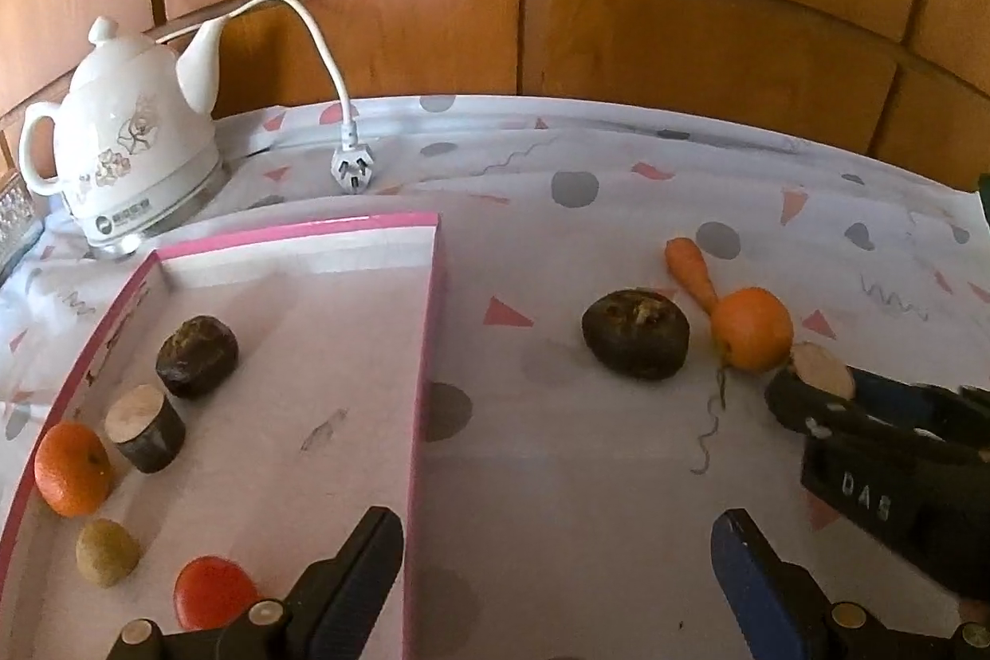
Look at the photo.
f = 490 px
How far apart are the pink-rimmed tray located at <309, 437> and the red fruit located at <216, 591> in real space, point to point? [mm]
76 mm
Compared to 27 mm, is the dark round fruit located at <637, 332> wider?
yep
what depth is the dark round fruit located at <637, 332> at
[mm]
206 mm
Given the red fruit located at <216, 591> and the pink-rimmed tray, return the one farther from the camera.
the pink-rimmed tray
